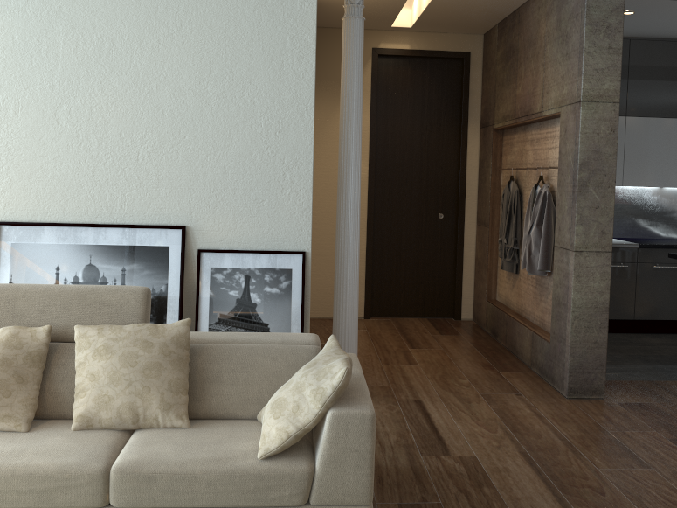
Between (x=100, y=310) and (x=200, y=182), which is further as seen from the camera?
(x=200, y=182)

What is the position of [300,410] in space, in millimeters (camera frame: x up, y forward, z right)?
(-613, 3065, -146)

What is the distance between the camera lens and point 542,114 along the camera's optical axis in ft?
19.4

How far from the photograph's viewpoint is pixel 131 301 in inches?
143

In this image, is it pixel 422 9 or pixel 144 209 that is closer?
pixel 144 209

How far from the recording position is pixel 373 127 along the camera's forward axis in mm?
7963

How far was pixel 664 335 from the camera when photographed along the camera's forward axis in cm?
763

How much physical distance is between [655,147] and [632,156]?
267 millimetres

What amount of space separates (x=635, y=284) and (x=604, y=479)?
4129mm

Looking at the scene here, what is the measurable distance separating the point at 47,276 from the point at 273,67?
196 cm

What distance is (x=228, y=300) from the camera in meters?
5.06

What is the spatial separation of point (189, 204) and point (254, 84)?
0.88m

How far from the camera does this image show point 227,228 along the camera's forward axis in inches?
200

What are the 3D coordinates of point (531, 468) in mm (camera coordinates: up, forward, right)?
(-1113, 4027, 1005)

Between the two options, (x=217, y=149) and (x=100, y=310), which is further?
(x=217, y=149)

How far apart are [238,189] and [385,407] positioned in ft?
5.60

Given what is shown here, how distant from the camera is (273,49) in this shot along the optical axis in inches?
196

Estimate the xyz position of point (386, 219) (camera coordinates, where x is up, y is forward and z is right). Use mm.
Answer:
(370, 8164, 509)

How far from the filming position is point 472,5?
21.8 ft

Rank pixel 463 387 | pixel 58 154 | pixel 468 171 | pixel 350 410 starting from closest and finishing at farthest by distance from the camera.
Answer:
pixel 350 410, pixel 58 154, pixel 463 387, pixel 468 171

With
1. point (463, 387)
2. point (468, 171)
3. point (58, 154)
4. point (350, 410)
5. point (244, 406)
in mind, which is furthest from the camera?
point (468, 171)

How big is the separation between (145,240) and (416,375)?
2.25 meters

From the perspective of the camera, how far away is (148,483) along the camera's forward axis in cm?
296
